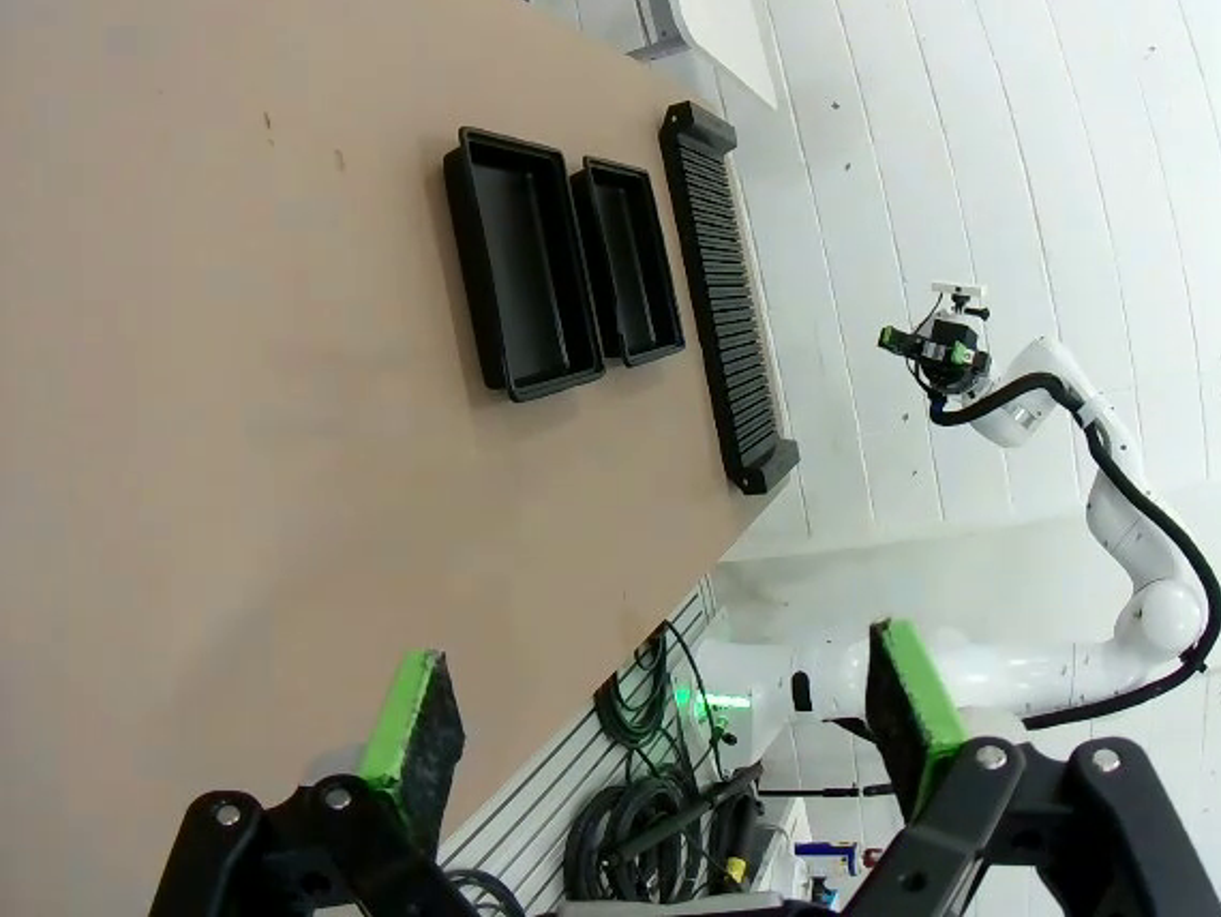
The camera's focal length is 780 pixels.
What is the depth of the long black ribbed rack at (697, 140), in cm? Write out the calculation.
Physical span ≈ 47.3 cm
Edges: (690, 103), (767, 492)
Span in the image = sqrt((767 - 690)^2 + (492 - 103)^2) = 397 px
Depth = focal length * physical span / span in the image = 780 * 47.3 / 397 = 92.9 cm
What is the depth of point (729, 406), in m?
0.913
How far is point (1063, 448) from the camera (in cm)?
186.8
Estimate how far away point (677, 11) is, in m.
1.106
